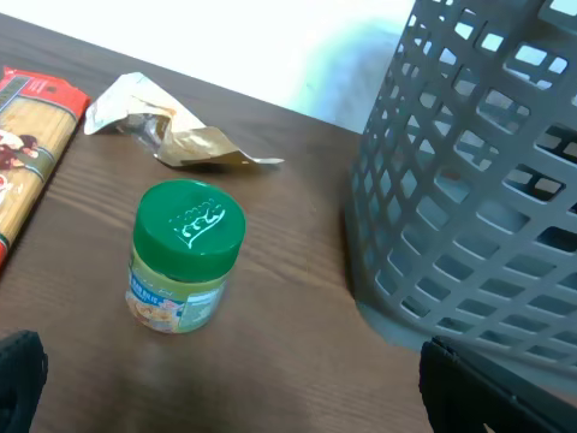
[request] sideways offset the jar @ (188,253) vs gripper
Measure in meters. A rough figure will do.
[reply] Estimate: 0.02 meters left.
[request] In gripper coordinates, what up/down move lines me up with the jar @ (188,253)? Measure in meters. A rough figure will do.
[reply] The gripper should go 0.04 meters down.
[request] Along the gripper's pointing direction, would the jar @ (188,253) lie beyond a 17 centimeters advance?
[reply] no
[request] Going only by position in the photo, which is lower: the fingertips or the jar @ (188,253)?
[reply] In the photo, the fingertips appear lower than the jar @ (188,253).
